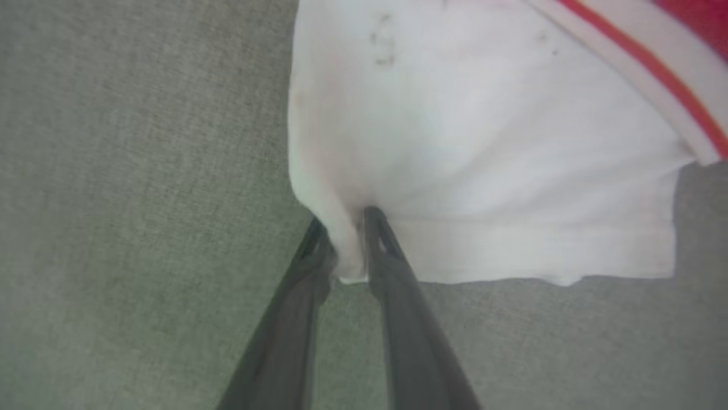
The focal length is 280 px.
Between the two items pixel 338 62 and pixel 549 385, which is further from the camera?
pixel 549 385

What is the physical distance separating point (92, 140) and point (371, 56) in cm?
8.7

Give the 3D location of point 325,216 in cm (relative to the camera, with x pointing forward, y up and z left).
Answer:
(8.3, -0.6, 1.1)

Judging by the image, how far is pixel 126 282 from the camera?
0.09 metres

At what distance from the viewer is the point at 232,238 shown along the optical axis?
0.282 ft

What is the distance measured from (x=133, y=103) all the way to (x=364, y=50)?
68 millimetres

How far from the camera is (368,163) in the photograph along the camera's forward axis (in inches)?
3.25

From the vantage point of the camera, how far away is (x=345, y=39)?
0.07 meters

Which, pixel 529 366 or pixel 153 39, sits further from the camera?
pixel 529 366

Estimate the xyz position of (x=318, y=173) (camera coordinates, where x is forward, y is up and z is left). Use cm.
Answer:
(8.1, 0.6, 1.3)

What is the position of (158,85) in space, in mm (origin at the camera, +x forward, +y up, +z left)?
(77, 31, 58)

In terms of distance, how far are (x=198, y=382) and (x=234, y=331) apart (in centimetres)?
2.8

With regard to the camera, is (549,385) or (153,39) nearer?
(153,39)

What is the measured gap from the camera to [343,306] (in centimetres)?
9.2

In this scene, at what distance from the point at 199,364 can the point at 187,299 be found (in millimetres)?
26

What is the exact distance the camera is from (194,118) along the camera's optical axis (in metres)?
0.08

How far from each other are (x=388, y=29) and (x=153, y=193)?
8.4 centimetres

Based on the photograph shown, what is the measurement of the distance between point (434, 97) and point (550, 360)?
10.2 cm

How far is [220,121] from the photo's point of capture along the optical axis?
7.9 centimetres

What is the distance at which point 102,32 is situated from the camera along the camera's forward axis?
74 mm

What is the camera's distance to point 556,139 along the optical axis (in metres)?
0.09
